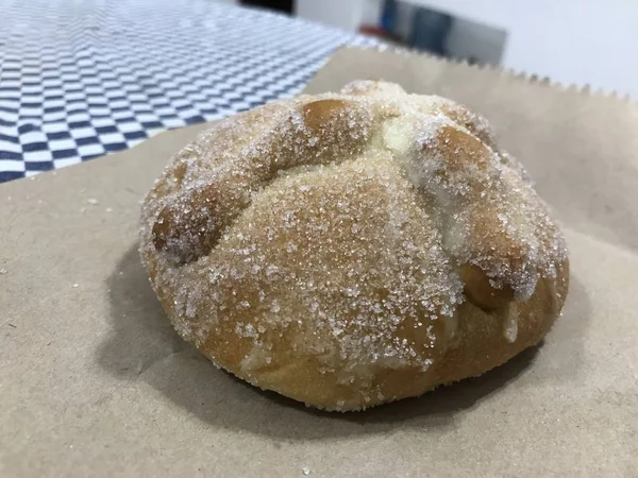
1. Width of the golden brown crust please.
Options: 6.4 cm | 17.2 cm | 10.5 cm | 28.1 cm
10.5 cm
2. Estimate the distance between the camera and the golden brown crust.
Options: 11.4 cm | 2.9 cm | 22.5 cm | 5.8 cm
22.5 cm
